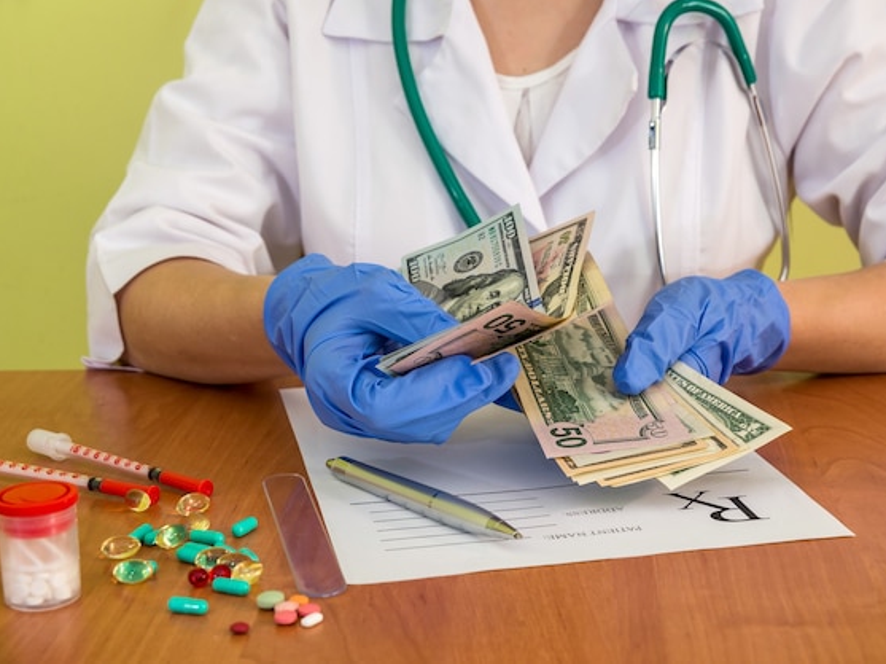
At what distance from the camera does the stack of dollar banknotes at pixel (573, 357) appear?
roughly 121.2 cm
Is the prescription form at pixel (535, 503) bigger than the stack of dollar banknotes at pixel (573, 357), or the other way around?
the prescription form
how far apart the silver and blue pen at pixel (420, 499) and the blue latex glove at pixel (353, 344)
roughly 12.8 cm
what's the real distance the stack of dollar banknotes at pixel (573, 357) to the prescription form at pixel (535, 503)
roughly 14.5 cm
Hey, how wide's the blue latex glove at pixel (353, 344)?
roughly 9.5 cm
